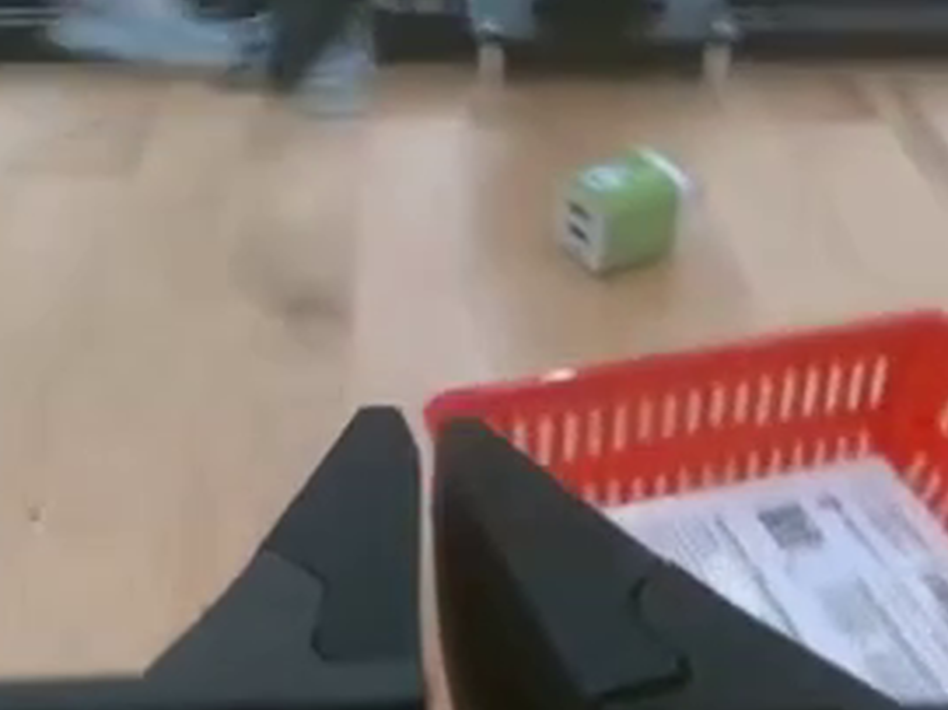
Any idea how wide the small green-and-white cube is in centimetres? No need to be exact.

4

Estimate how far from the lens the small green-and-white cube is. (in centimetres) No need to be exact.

41

